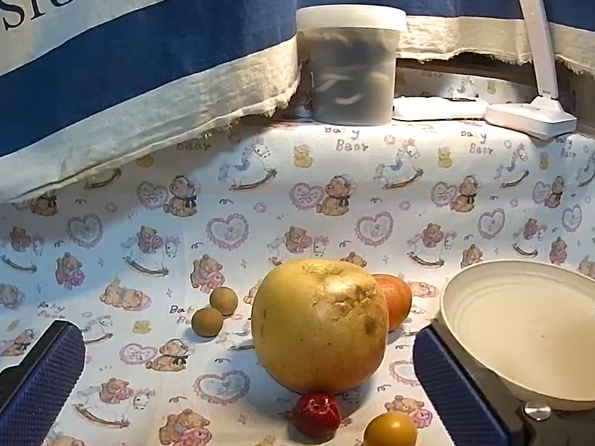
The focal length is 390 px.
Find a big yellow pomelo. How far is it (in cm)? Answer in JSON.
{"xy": [319, 316], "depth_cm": 20.1}
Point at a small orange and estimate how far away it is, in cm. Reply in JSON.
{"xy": [397, 293], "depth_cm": 26.9}
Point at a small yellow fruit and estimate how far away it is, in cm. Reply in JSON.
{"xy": [390, 436], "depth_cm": 16.1}
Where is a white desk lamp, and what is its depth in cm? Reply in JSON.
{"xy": [541, 118], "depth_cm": 30.1}
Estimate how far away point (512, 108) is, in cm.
32.6
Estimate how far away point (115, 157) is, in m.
0.274
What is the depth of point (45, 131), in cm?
26.6
